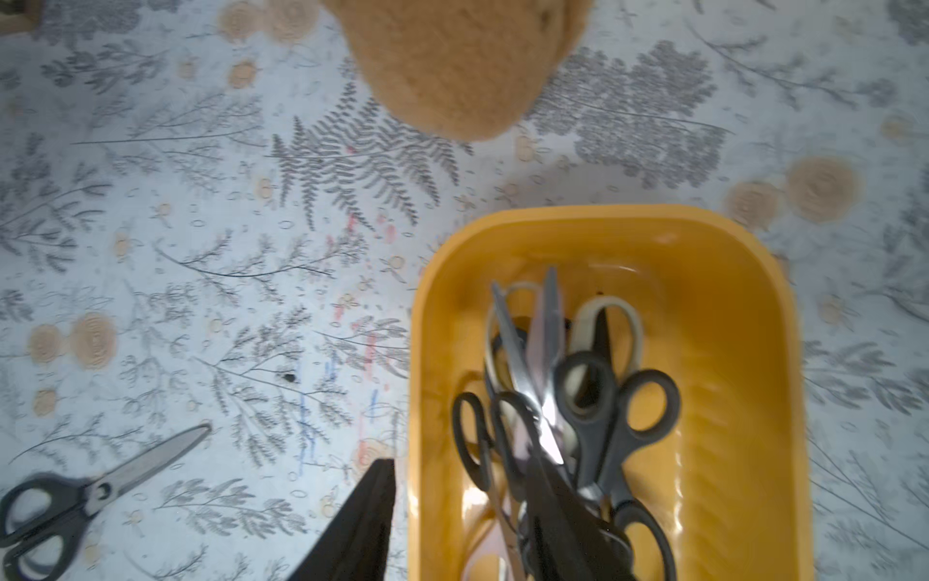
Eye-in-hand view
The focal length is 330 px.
1. How far away is the scissors seen at <79, 499> from the hand's fingertips?
A) 185 mm
B) 112 mm
C) 307 mm
D) 508 mm
C) 307 mm
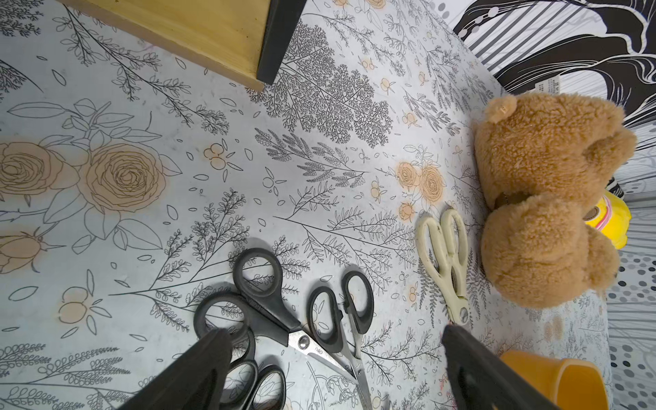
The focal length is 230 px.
2. How far away is the brown teddy bear seen at <552, 144> from the hand's fingertips?
A) 514 mm
B) 107 mm
C) 181 mm
D) 305 mm
D) 305 mm
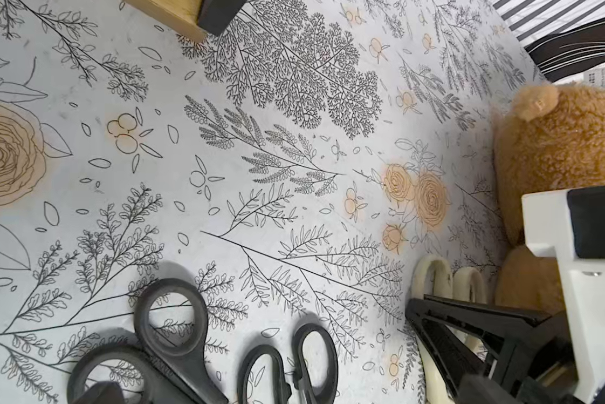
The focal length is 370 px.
3. How far away is the brown teddy bear seen at <578, 135> from the hand's fingertips?
A) 559 mm
B) 303 mm
C) 164 mm
D) 1031 mm
B) 303 mm
